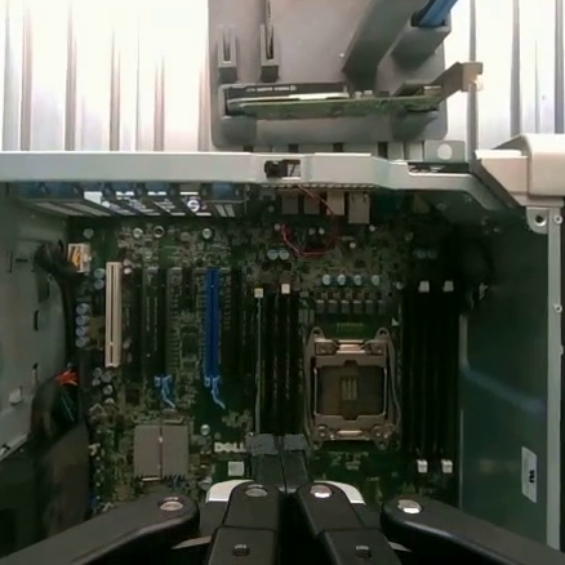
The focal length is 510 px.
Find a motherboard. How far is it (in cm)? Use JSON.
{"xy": [280, 319], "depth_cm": 42.8}
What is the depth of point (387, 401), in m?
0.427
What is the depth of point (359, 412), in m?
0.427
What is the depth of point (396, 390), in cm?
42.8
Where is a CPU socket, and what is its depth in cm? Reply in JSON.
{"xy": [348, 372], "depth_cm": 42.7}
